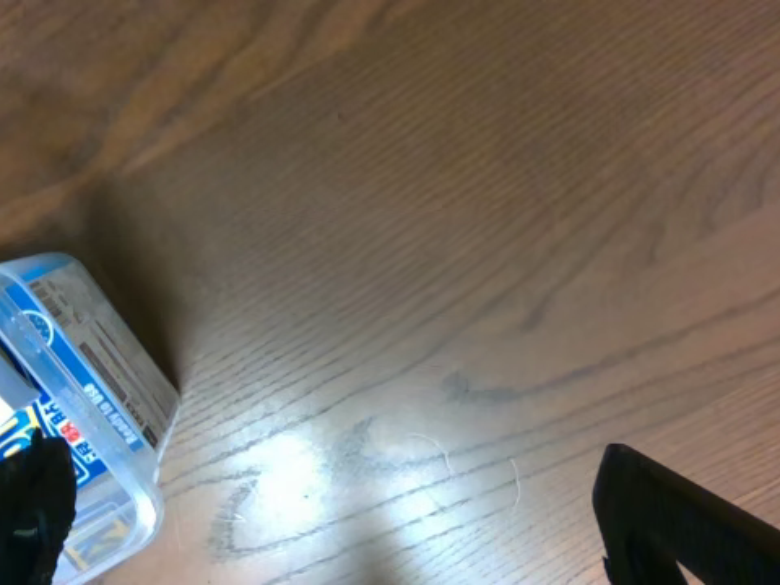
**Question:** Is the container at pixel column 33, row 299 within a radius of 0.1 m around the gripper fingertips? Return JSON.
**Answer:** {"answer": false}

